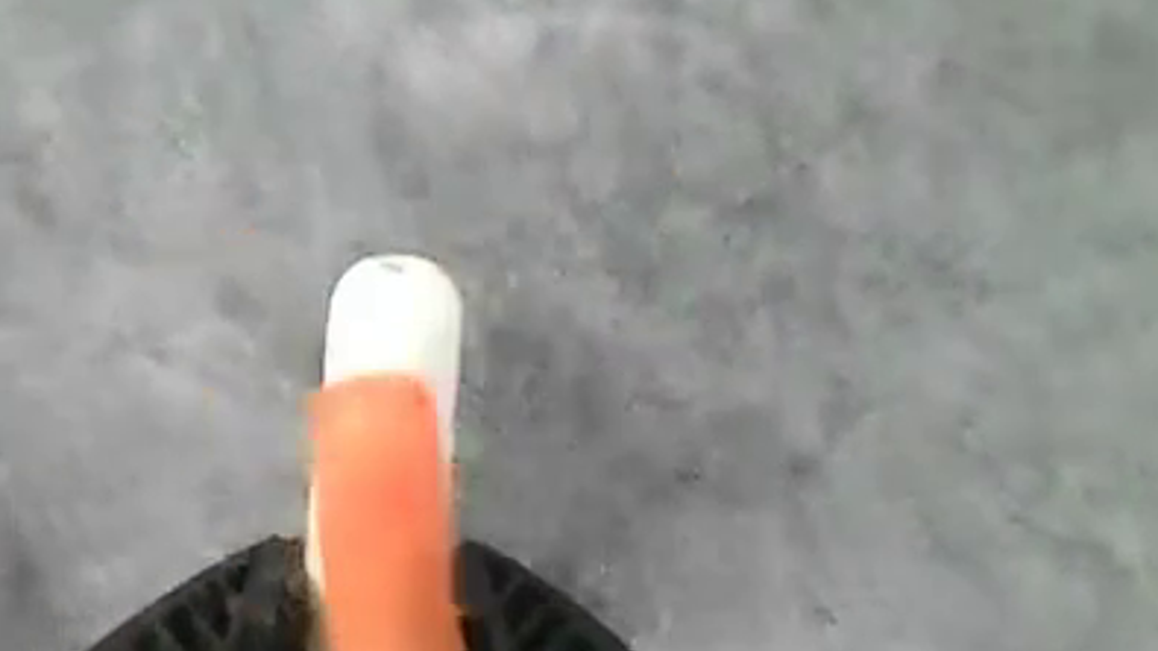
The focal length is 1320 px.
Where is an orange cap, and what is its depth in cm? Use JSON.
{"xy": [382, 470], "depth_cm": 11.4}
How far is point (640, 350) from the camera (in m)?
0.13
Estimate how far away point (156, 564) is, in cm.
13.7
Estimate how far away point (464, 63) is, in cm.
12.2
